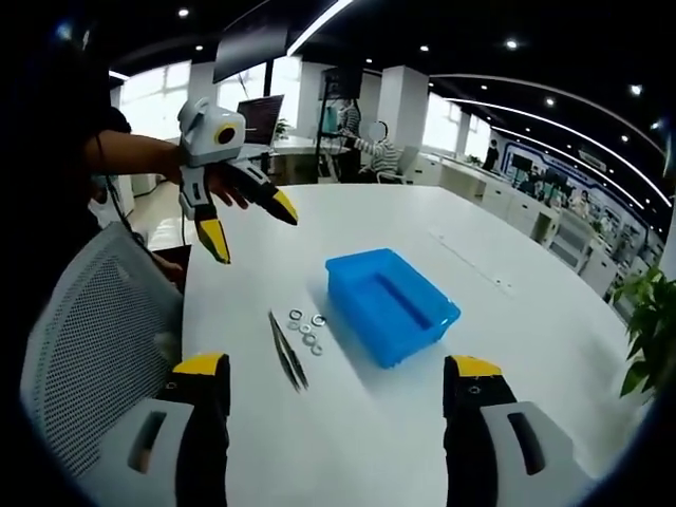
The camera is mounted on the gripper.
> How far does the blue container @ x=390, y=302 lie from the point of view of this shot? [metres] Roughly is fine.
Depth: 0.33 m.
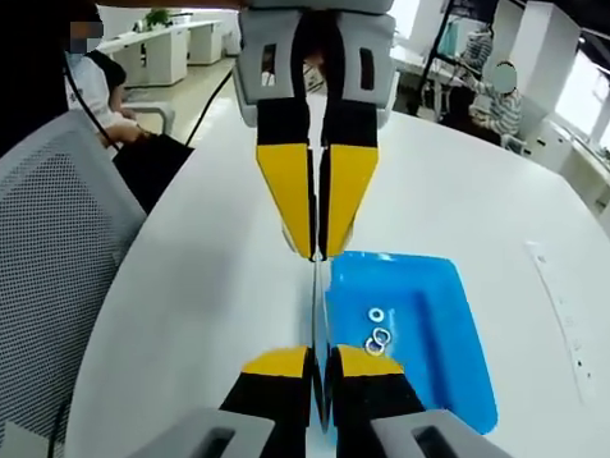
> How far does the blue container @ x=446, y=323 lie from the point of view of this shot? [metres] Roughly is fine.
Depth: 0.22 m.
